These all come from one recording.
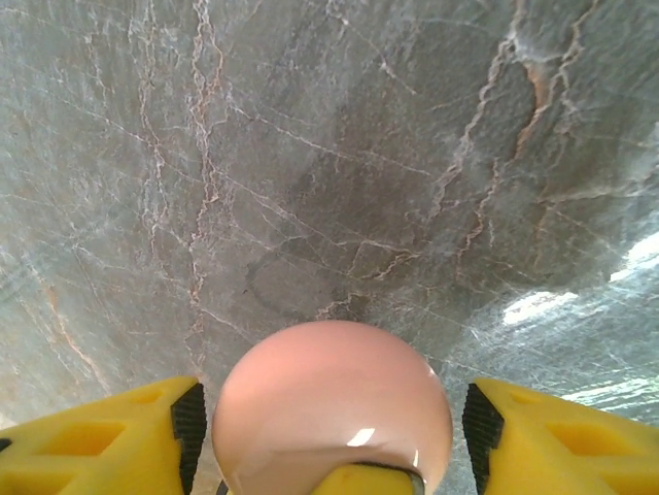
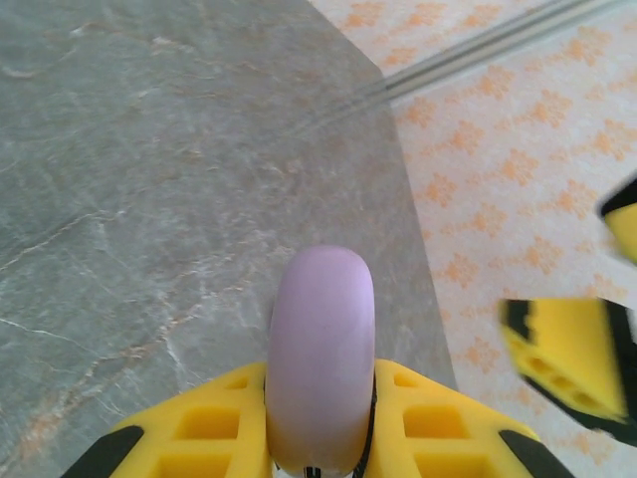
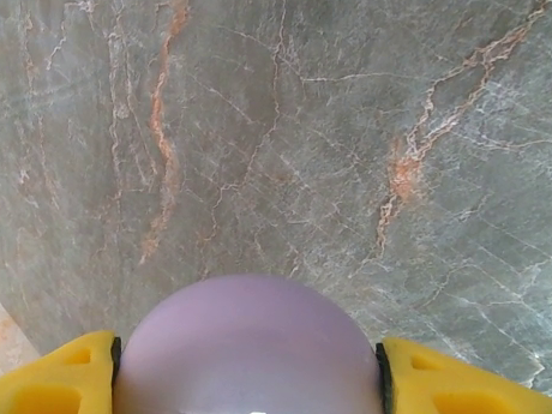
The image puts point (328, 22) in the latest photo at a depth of 5.4 inches.
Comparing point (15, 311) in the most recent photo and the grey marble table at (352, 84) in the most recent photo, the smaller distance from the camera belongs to the grey marble table at (352, 84) in the most recent photo.
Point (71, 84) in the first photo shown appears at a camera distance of 4.5 inches.
